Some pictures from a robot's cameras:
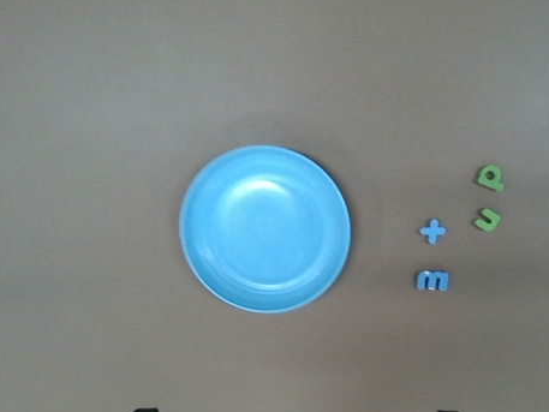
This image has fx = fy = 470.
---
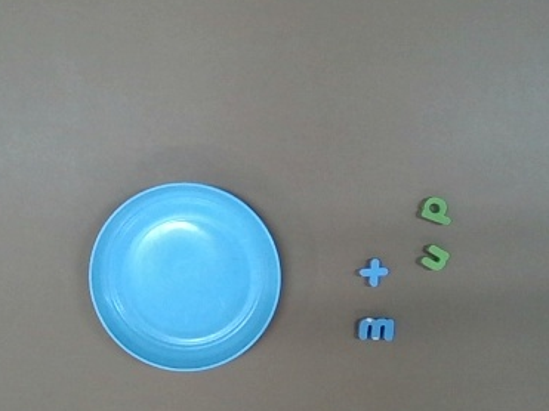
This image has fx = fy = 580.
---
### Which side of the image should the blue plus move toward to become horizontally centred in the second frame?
left

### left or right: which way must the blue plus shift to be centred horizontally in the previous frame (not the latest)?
left

